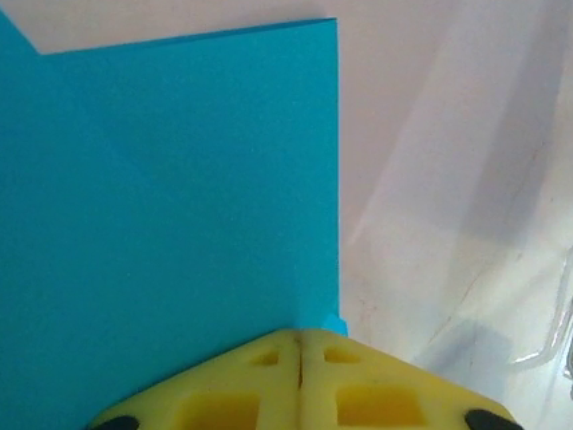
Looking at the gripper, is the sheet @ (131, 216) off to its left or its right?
left
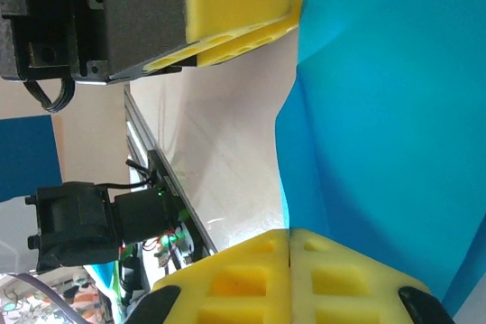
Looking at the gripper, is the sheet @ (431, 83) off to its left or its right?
right
